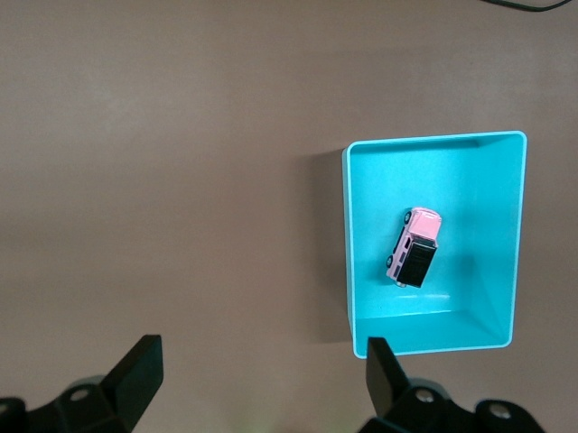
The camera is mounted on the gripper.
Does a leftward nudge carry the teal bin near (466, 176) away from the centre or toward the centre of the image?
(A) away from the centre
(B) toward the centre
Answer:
B
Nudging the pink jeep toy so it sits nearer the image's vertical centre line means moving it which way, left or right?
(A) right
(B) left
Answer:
B
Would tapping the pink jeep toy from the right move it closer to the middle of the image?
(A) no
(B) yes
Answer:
B
